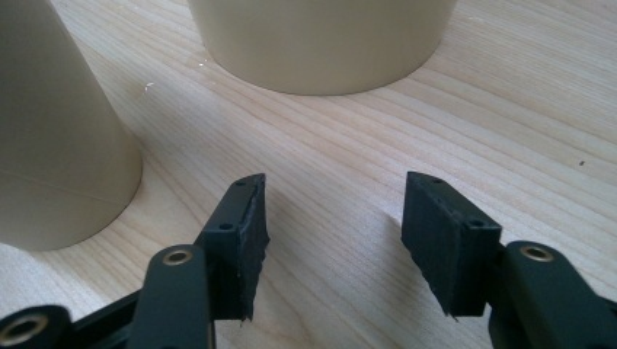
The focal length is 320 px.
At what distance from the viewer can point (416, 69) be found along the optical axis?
151 mm

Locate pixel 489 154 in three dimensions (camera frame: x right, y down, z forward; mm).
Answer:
(72, -8, 125)

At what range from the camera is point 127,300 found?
60 mm

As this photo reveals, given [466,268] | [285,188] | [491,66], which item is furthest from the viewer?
[491,66]

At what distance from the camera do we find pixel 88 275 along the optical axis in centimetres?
10.3

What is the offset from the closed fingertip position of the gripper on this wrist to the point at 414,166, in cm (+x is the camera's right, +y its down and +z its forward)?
(3.3, -1.0, 1.1)

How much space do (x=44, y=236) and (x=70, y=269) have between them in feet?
0.046

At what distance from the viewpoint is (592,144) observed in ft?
0.417

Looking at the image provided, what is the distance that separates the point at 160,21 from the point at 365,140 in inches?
5.41

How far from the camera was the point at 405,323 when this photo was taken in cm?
9.4

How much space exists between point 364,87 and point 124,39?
13.1 centimetres

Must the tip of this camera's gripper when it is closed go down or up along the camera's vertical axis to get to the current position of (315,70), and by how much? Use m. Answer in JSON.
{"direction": "up", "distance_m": 0.050}

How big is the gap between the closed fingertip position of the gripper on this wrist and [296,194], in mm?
14

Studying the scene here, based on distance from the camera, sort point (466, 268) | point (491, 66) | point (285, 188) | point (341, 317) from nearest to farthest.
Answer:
point (466, 268) < point (341, 317) < point (285, 188) < point (491, 66)

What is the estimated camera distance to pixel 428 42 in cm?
14.3

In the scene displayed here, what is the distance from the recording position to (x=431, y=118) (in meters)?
0.136

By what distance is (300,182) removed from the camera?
12.0 centimetres

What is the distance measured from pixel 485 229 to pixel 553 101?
11.7cm

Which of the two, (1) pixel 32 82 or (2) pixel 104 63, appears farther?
(2) pixel 104 63

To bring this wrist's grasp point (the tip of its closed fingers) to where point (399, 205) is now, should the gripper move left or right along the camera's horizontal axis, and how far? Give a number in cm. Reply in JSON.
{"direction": "right", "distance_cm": 2.4}

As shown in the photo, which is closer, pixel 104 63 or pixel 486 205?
pixel 486 205

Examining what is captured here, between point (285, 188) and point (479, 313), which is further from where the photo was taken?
point (285, 188)

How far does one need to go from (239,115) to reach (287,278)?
7.4 cm

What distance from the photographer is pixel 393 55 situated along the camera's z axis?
0.134 meters

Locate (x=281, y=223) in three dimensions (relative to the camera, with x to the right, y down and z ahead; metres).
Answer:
(-0.009, 0.017, 0.112)

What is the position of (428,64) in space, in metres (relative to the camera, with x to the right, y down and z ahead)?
(0.059, -0.054, 0.154)

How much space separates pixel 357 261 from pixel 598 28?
7.25 inches
